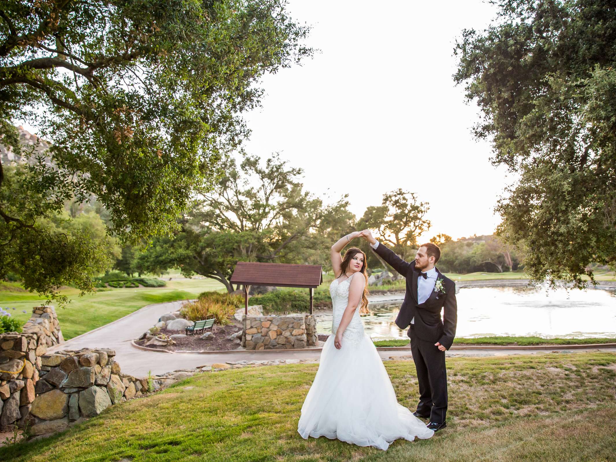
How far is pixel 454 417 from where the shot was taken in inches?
209

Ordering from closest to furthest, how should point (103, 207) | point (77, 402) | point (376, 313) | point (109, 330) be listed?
1. point (77, 402)
2. point (109, 330)
3. point (376, 313)
4. point (103, 207)

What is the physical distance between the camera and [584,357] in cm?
960

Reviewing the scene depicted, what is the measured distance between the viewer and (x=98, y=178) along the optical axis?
7.15 meters

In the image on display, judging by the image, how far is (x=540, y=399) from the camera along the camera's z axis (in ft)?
20.1

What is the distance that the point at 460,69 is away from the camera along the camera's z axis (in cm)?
1101

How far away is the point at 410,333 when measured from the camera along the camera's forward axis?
5.02m

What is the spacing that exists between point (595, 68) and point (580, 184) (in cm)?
232

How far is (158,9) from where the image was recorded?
6.12 meters

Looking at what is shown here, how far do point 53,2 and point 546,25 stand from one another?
10.3m

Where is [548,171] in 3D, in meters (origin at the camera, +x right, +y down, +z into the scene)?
(5.28, -1.30, 8.44)

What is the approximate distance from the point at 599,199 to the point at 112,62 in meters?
9.45

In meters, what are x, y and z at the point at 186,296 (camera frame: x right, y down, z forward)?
(-11.92, 6.38, 38.33)

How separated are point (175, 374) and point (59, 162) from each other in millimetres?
5858

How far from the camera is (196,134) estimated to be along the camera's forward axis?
6.80 meters

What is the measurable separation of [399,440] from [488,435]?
103cm

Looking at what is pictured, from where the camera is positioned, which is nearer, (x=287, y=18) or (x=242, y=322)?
(x=287, y=18)

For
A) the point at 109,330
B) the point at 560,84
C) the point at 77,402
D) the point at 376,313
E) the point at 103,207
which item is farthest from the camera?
the point at 103,207

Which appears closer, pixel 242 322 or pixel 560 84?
pixel 560 84

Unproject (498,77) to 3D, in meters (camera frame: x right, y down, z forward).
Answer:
(4.98, -4.01, 10.11)

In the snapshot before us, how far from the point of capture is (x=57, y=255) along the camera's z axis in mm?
9075

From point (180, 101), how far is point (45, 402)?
532cm
